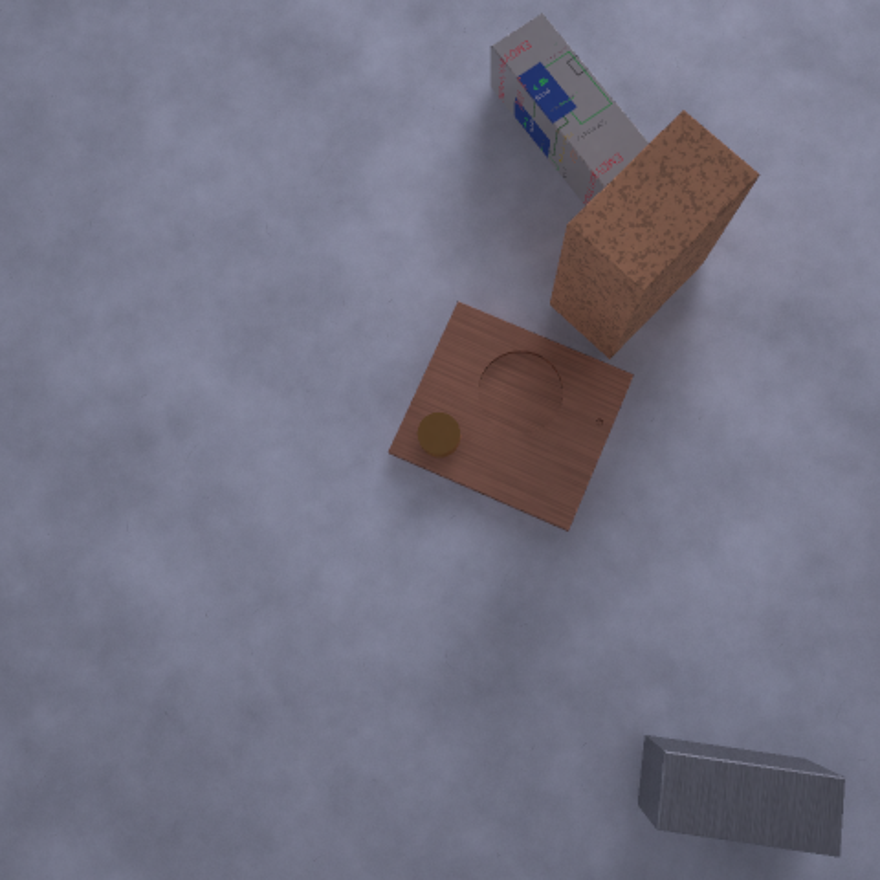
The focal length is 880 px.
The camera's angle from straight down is 11 degrees.
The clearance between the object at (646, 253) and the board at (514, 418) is 5mm.
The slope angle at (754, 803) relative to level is 0 degrees.
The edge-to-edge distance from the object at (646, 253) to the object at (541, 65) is 13mm.
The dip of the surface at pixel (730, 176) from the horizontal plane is 0 degrees.
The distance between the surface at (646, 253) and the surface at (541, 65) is 168mm.
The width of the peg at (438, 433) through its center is 24mm.
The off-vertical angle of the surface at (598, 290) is 0 degrees.
